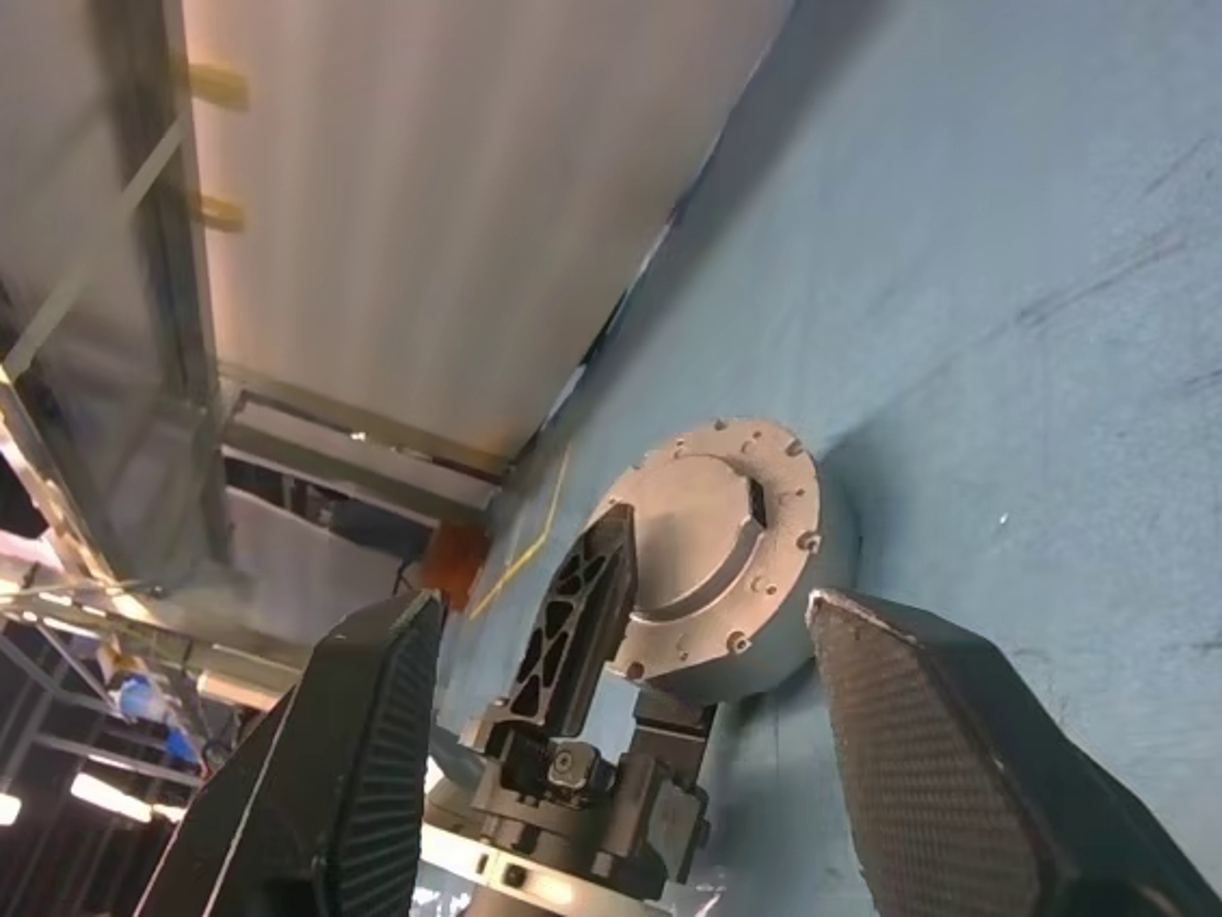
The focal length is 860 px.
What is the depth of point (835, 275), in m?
0.35
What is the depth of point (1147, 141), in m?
0.20
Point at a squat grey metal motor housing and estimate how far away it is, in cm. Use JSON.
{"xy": [740, 528], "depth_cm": 24.9}
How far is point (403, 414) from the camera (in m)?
1.05
